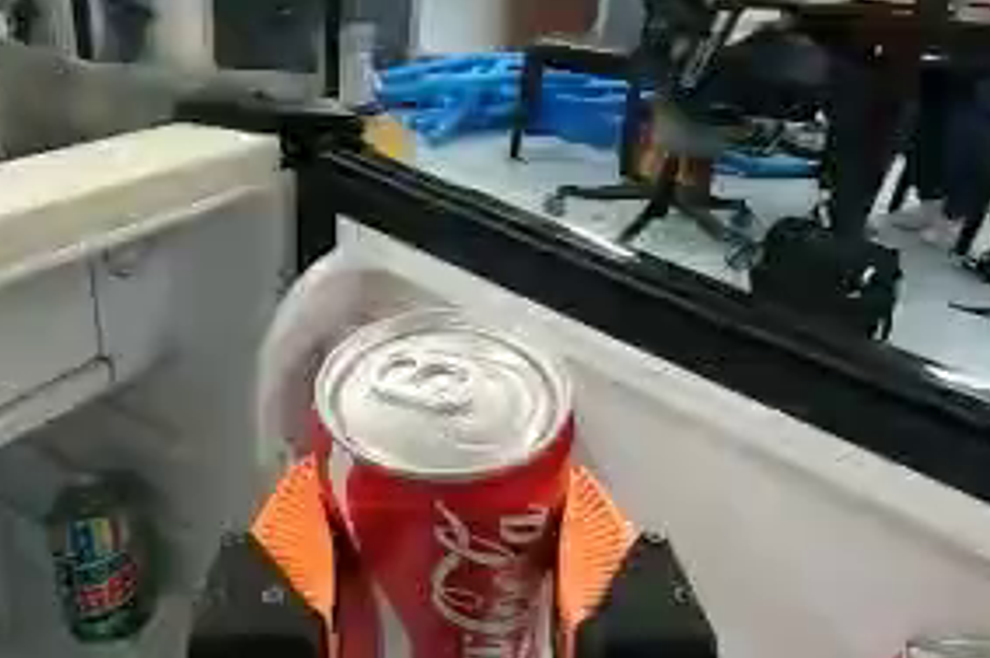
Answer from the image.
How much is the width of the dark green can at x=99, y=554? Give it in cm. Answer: About 7.4 centimeters, judging by the image.
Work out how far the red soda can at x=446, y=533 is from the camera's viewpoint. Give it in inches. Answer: 6.7 inches or so.
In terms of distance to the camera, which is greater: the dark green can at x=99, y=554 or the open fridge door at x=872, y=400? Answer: My answer is the dark green can.
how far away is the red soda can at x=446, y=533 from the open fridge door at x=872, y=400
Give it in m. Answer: About 0.193 meters.
